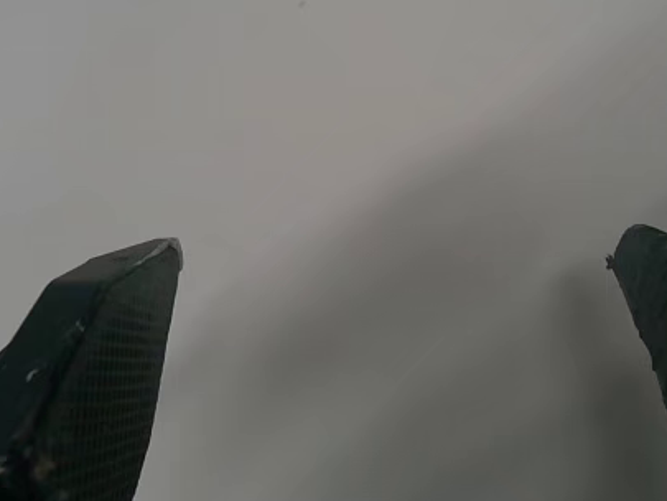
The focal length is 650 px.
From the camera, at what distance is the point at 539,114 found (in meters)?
0.13

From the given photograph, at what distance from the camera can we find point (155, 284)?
9.1 centimetres

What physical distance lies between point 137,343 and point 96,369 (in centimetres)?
1.3

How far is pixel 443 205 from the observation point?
132 millimetres

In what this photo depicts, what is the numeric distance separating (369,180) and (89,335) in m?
0.08

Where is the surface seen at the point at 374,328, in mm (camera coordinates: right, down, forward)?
(8, 15, 129)

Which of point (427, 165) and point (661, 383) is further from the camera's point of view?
point (427, 165)

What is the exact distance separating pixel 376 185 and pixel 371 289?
0.02 metres

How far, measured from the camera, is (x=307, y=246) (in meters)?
0.14

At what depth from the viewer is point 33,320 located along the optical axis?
0.07 meters

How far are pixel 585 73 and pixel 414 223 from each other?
1.86 inches

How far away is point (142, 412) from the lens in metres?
0.09

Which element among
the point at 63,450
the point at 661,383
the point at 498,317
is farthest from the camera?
the point at 498,317

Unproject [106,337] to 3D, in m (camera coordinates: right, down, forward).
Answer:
(-0.025, 0.010, 0.073)

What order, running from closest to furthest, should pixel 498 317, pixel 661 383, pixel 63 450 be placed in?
pixel 63 450 → pixel 661 383 → pixel 498 317

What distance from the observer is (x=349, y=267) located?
0.14 meters

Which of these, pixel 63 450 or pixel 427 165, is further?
pixel 427 165

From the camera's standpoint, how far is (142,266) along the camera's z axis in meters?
0.09

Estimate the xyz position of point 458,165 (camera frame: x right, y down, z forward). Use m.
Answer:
(0.026, -0.018, 0.133)

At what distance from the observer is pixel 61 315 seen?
7.0 centimetres

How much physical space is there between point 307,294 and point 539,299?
0.151 feet

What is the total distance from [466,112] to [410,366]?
0.05 meters

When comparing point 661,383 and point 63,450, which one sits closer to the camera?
point 63,450
